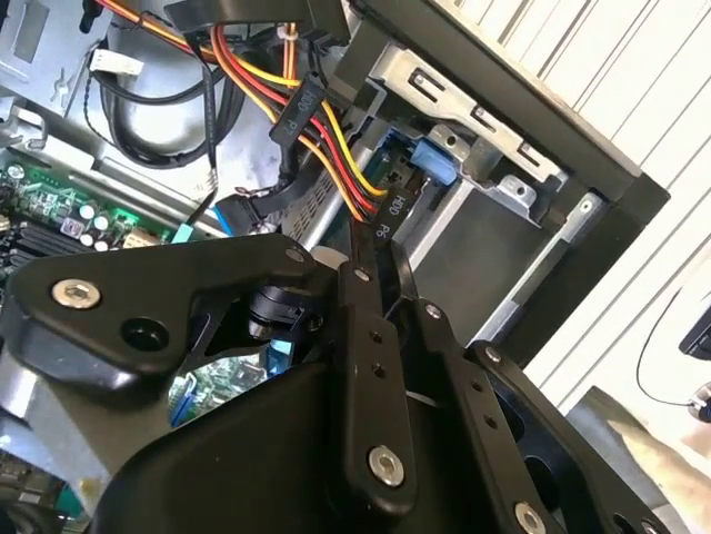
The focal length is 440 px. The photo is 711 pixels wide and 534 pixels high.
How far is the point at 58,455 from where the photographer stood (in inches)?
2.46

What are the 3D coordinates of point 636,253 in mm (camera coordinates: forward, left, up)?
(401, -259, 12)

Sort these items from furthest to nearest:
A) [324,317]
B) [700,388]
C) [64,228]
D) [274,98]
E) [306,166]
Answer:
[700,388] → [64,228] → [306,166] → [274,98] → [324,317]

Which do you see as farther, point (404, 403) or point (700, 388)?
point (700, 388)

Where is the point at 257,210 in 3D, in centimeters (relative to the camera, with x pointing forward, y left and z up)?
(23.4, 5.2, 2.9)

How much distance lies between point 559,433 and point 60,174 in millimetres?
310

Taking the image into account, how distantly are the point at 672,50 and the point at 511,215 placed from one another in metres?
0.233

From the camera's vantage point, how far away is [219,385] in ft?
1.168

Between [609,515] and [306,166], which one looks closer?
[609,515]

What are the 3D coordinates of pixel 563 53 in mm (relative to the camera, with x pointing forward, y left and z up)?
(310, -149, 151)

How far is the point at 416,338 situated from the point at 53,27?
0.735ft

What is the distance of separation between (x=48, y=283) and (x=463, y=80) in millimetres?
123

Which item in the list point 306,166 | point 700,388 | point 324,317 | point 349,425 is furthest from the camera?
point 700,388

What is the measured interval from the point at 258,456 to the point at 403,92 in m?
0.114

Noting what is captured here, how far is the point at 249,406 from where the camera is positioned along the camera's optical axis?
7.1 cm

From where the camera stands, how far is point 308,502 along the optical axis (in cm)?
6.2

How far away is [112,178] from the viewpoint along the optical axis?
286 mm

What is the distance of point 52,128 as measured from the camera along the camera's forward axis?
26.8cm

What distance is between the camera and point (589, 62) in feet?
1.037

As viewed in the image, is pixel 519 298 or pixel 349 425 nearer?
pixel 349 425

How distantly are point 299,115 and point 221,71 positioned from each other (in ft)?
0.420

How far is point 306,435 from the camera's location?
0.071m

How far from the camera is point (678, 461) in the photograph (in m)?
0.699
